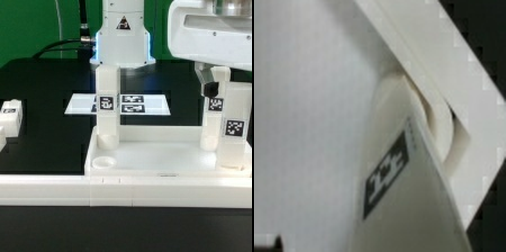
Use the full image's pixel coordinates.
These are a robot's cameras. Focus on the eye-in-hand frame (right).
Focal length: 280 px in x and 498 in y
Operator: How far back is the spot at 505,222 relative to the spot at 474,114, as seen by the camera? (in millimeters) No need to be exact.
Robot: 42
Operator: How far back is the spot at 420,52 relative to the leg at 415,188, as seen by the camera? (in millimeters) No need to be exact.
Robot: 81
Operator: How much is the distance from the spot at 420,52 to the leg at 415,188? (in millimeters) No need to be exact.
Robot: 88
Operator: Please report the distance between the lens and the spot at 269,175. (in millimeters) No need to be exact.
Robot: 191
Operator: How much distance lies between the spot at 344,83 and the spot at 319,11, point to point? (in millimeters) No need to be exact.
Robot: 29
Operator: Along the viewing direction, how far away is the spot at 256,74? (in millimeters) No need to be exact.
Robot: 180
